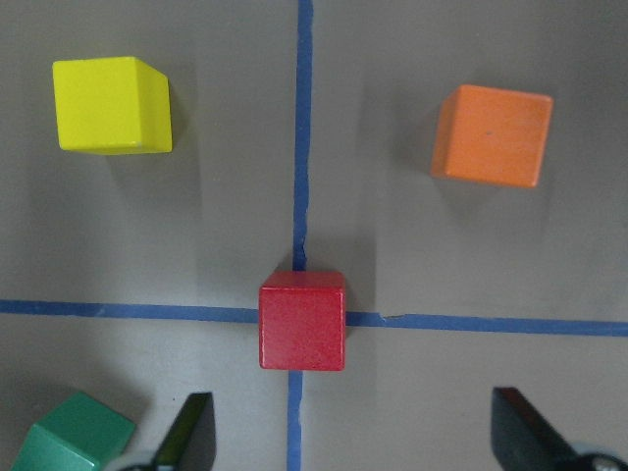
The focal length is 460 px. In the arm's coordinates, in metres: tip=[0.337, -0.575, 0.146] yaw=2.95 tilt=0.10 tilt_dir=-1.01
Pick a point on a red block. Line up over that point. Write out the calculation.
Red block: pixel (301, 303)
Where the gripper would land: (349, 313)
Error right in the image ≈ -0.026 m
Error up in the image ≈ 0.016 m
Image right, in the arm's axes = (cos(yaw), sin(yaw)) = (cos(2.95), sin(2.95)) = (-0.982, 0.190)
Image up, in the arm's axes = (-sin(yaw), cos(yaw)) = (-0.190, -0.982)
Move = error right × image right + error up × image up = -0.026 × (-0.982, 0.190) + 0.016 × (-0.190, -0.982) = (0.022, -0.021) m
Target = tip + move = (0.337, -0.575) + (0.022, -0.021) = (0.359, -0.596) m
Distance to move = √(0.022² + (-0.021)²) = 0.030 m
Lined up to begin with (within 0.02 m)? 0.030 ≥ 0.02, so no
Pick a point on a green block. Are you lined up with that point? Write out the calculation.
Green block: pixel (81, 436)
Where the gripper would land: (349, 313)
Error right in the image ≈ -0.169 m
Error up in the image ≈ -0.069 m
Image right, in the arm's axes = (cos(yaw), sin(yaw)) = (cos(2.95), sin(2.95)) = (-0.982, 0.190)
Image up, in the arm's axes = (-sin(yaw), cos(yaw)) = (-0.190, -0.982)
Move = error right × image right + error up × image up = -0.169 × (-0.982, 0.190) + (-0.069) × (-0.190, -0.982) = (0.179, 0.036) m
Target = tip + move = (0.337, -0.575) + (0.179, 0.036) = (0.516, -0.539) m
Distance to move = √(0.179² + 0.036²) = 0.183 m
Lined up (within 0.02 m)? 0.183 ≥ 0.02, so no
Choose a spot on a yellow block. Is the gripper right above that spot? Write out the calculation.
Yellow block: pixel (112, 100)
Where the gripper would land: (349, 313)
Error right in the image ≈ -0.127 m
Error up in the image ≈ 0.131 m
Image right, in the arm's axes = (cos(yaw), sin(yaw)) = (cos(2.95), sin(2.95)) = (-0.982, 0.190)
Image up, in the arm's axes = (-sin(yaw), cos(yaw)) = (-0.190, -0.982)
Move = error right × image right + error up × image up = -0.127 × (-0.982, 0.190) + 0.131 × (-0.190, -0.982) = (0.100, -0.153) m
Target = tip + move = (0.337, -0.575) + (0.100, -0.153) = (0.437, -0.728) m
Distance to move = √(0.100² + (-0.153)²) = 0.183 m
Lined up (within 0.02 m)? 0.183 ≥ 0.02, so no
